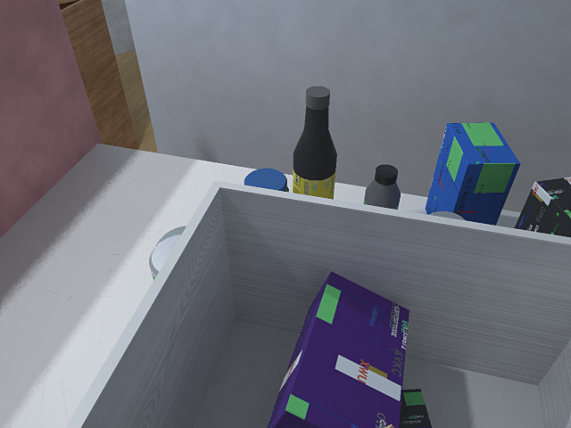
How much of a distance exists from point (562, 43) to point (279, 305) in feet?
2.151

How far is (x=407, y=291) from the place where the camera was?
0.488 m

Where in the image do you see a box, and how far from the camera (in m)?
[473,173], 0.598 m

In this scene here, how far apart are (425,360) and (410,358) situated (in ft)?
0.054

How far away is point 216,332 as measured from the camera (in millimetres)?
528

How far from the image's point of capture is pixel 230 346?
57.5 centimetres

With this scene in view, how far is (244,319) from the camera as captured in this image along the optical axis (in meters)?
0.599

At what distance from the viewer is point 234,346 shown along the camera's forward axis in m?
0.575

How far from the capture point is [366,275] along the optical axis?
1.604 ft

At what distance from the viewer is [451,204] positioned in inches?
25.42

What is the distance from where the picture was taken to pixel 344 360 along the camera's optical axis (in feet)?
1.349

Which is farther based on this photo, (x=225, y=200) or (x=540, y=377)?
(x=540, y=377)

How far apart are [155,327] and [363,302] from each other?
21.1 centimetres

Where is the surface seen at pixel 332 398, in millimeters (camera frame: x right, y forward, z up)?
(37, 377, -147)

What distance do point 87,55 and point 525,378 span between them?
1982mm

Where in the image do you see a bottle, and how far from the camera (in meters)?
(315, 149), 0.613 meters

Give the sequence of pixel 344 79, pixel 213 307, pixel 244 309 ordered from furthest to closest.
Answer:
pixel 344 79, pixel 244 309, pixel 213 307

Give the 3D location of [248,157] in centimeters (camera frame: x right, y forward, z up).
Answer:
(-8.9, 112.8, 13.6)
